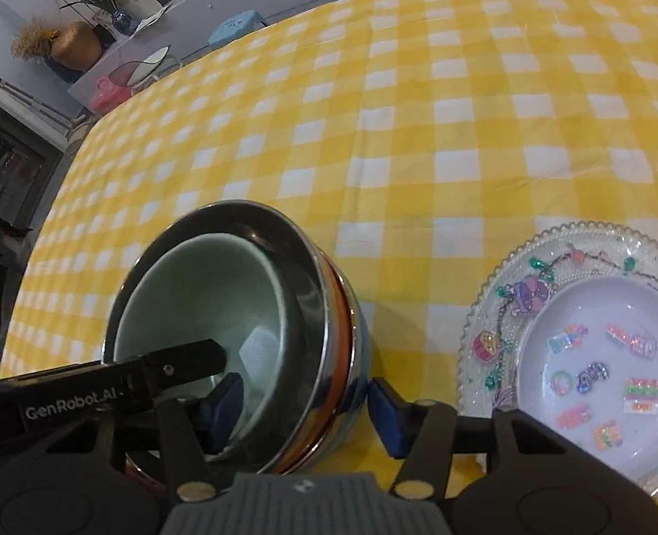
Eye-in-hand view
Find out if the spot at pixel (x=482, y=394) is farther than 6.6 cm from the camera Yes
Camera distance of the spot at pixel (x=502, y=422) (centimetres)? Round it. 8 cm
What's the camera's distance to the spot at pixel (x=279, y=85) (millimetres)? 367 mm
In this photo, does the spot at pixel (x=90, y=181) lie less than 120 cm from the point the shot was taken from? Yes
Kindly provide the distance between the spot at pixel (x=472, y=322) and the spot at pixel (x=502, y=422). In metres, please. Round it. 0.10 m
